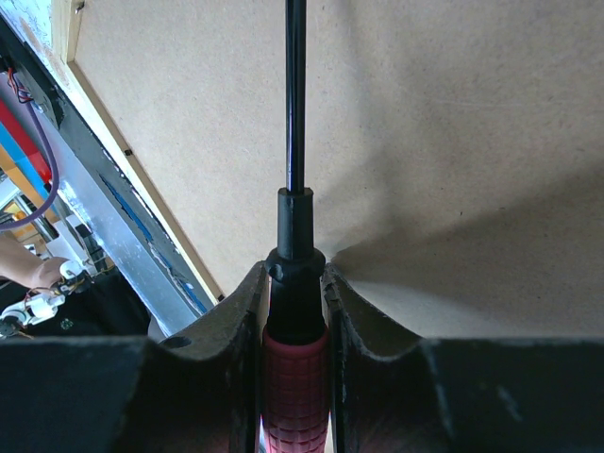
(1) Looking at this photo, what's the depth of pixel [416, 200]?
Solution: 0.099 meters
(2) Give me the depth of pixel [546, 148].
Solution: 0.070 meters
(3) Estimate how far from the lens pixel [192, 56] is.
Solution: 0.138 meters
